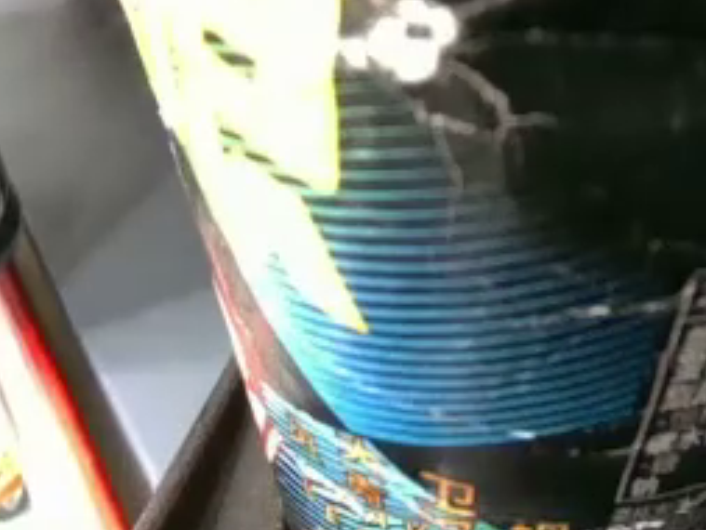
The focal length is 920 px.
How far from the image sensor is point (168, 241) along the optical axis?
0.917 feet

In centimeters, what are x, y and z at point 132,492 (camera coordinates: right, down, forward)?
(-5.3, 5.5, 22.3)

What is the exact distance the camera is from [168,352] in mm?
249

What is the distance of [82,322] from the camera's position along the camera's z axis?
10.27 inches

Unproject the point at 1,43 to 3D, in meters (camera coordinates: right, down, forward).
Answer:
(-0.132, -0.083, 0.365)

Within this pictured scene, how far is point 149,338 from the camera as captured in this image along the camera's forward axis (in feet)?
0.833

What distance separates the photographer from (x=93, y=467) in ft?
0.751

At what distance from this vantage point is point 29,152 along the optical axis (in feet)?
1.037

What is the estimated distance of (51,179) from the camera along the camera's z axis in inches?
11.99

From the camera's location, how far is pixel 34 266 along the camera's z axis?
0.277 meters

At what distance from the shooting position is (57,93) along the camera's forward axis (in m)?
0.338
